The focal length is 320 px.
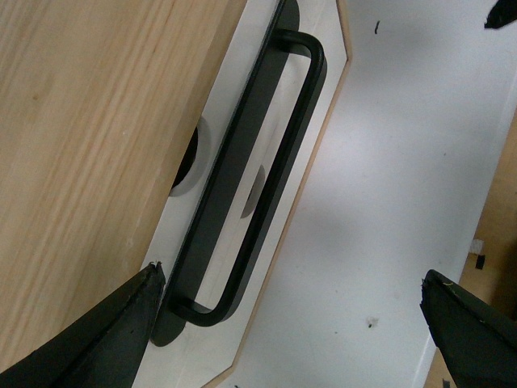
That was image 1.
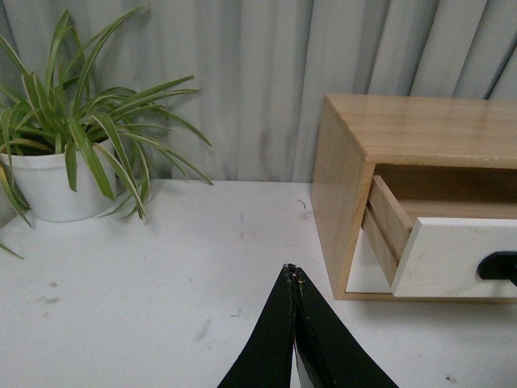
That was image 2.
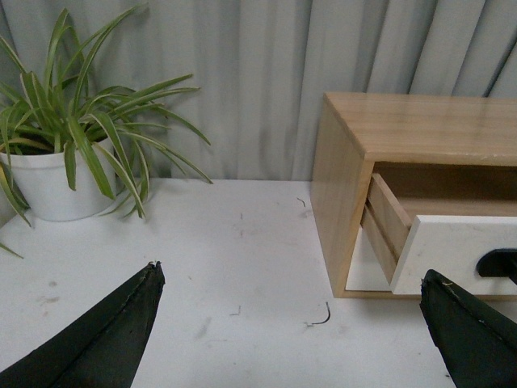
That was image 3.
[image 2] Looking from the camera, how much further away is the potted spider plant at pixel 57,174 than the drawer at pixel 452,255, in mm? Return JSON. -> {"value_mm": 243}
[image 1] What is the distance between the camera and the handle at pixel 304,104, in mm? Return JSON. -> {"value_mm": 179}
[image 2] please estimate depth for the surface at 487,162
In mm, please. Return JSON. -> {"value_mm": 325}
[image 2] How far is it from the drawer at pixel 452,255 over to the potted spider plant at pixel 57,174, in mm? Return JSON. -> {"value_mm": 533}
